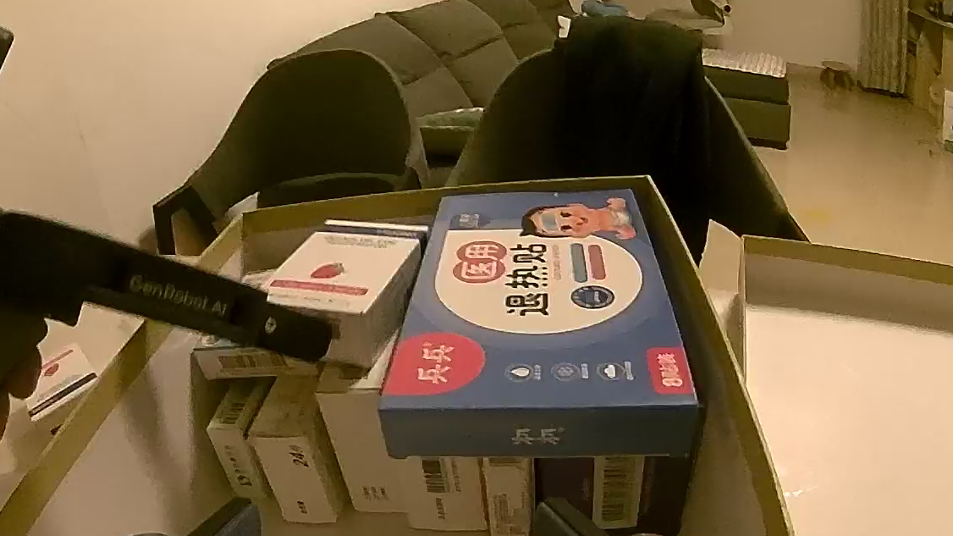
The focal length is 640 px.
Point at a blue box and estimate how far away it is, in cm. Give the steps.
Position in the image: (540, 341)
Endpoints: (404, 324), (676, 322)
Span in pixels = sqrt((676 - 404)^2 + (324 - 322)^2) = 272 px
Real span ≈ 10.5 cm
Depth = focal length * real span / span in pixels = 640 * 10.5 / 272 = 24.7 cm
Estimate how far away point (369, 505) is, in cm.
31.0
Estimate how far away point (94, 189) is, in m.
1.016
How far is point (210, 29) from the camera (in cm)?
119.6
